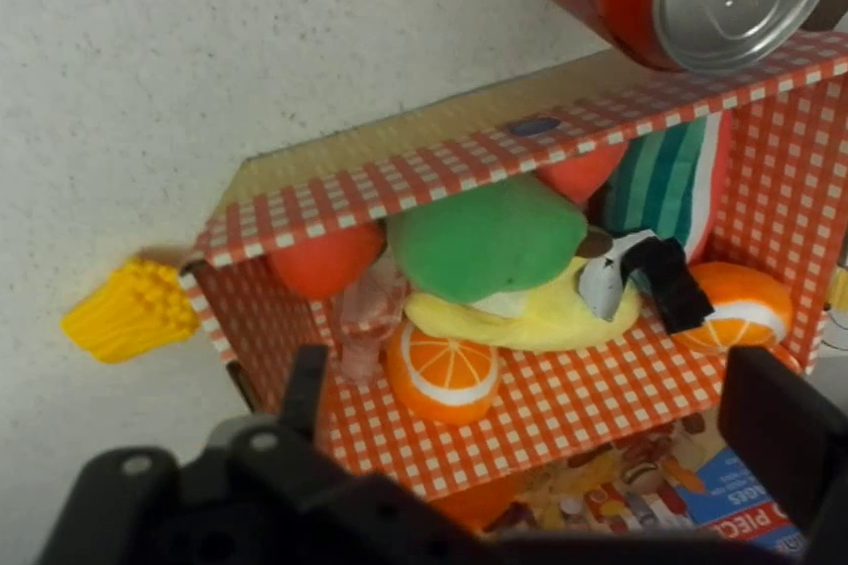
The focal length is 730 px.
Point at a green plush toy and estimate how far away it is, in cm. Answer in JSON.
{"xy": [483, 244], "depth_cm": 29.1}
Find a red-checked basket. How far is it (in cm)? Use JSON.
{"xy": [585, 397], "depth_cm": 35.9}
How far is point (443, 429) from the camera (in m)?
0.36
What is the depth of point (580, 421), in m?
0.35
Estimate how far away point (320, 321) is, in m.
0.38
